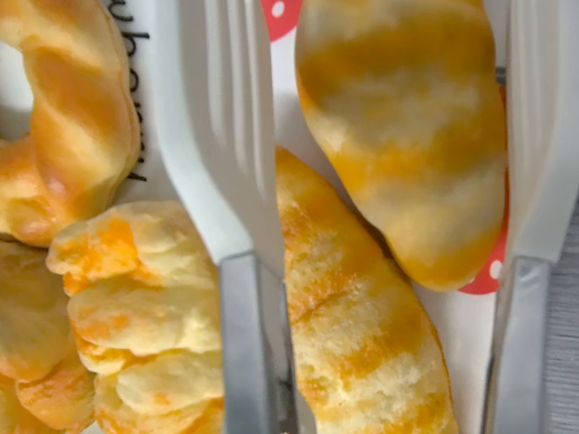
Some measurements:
<question>How far does the striped loaf at pixel column 401, row 78 lie from the point of view of this shot? No need to be exact.</question>
<answer>About 0.12 m.</answer>
<question>What is the depth value of point column 569, row 87? No need to be exact.</question>
<answer>Roughly 0.07 m.</answer>
<question>Estimate the true distance between the striped loaf at pixel column 401, row 78 and point column 569, row 87. No need to be exact.</question>
<answer>0.06 m or so.</answer>
<question>Of point column 11, row 274 and point column 209, row 311, which sits deeper in the scene?</question>
<answer>Point column 11, row 274, I'd say.</answer>
